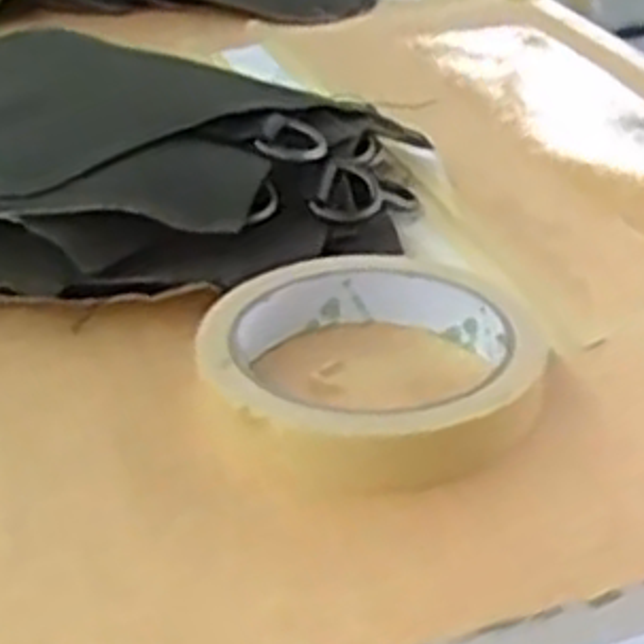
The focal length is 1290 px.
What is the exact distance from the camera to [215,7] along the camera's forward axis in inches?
26.60

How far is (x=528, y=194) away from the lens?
493 millimetres

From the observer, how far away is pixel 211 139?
1.427 ft

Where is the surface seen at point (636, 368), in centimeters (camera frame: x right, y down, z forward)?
(9.3, 1.4, 38.5)

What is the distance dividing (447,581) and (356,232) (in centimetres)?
15.6

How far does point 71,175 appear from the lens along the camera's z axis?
0.416 meters

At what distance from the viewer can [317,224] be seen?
0.429 meters

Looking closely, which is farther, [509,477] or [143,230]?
[143,230]

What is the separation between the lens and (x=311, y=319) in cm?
40.4

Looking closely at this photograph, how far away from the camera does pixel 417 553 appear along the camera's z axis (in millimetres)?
315

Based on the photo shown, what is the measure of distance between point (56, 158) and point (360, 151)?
0.110 metres

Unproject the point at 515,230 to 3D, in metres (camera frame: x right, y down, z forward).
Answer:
(0.070, -0.032, 0.472)

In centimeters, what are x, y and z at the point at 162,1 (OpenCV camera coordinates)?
(-8.2, -16.4, 69.1)

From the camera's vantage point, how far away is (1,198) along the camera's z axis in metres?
0.416

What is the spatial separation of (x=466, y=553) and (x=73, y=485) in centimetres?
10.8

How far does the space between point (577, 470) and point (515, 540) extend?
0.035 meters

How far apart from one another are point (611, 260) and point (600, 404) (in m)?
0.096

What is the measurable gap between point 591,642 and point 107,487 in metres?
0.135

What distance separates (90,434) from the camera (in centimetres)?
36.5
